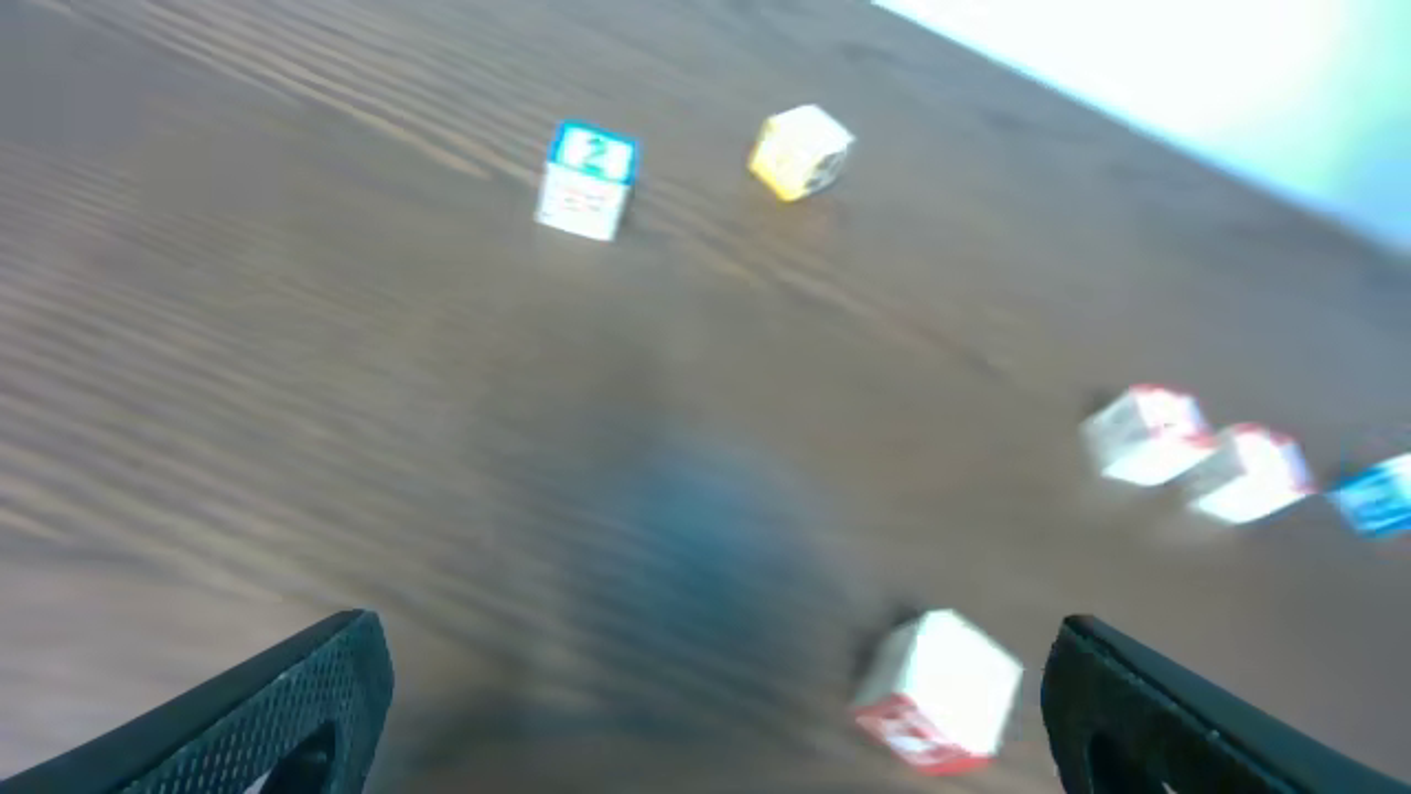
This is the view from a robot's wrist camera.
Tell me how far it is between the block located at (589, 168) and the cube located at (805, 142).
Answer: 4.5 inches
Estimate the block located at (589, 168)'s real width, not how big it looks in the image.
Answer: 1.3 inches
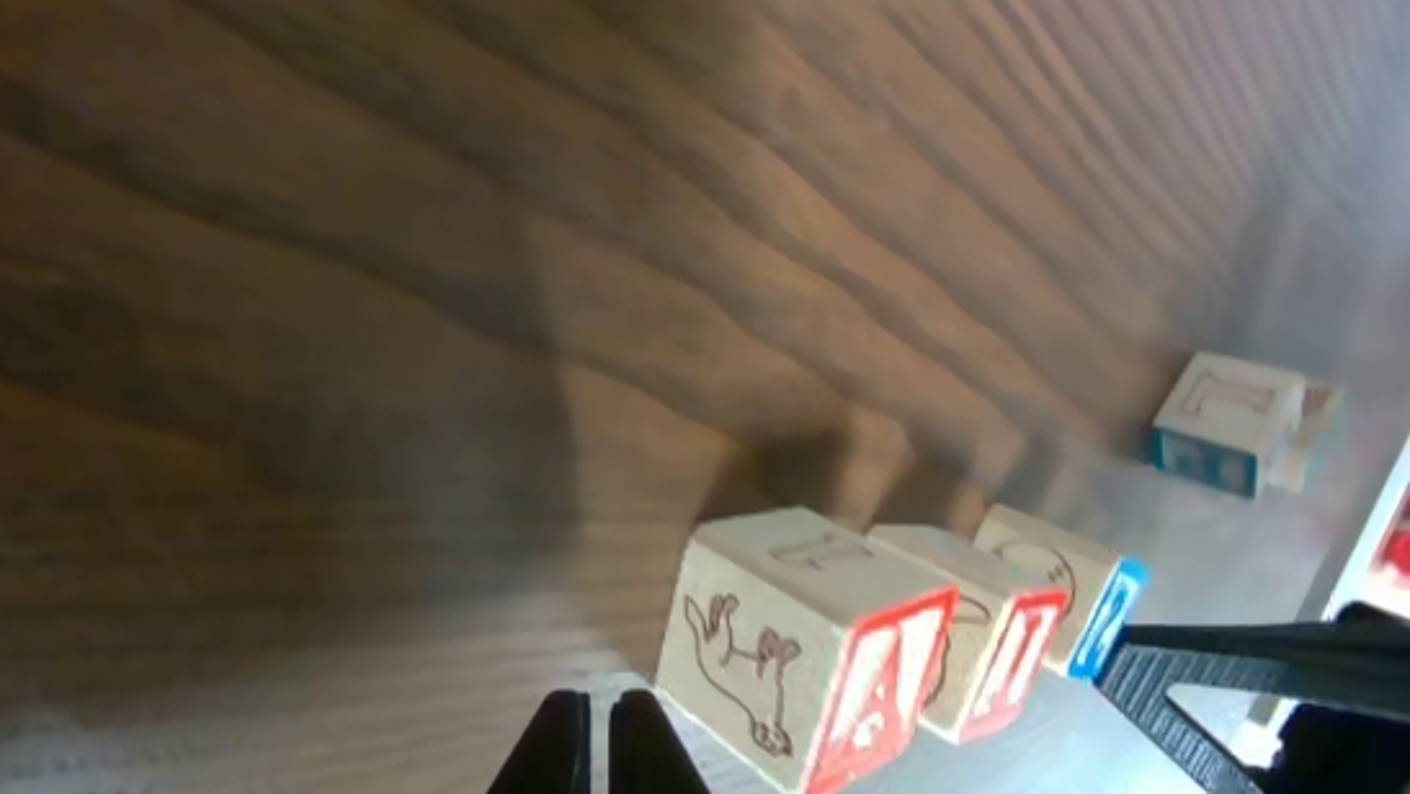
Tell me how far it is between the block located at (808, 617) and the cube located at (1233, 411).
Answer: 8.6 inches
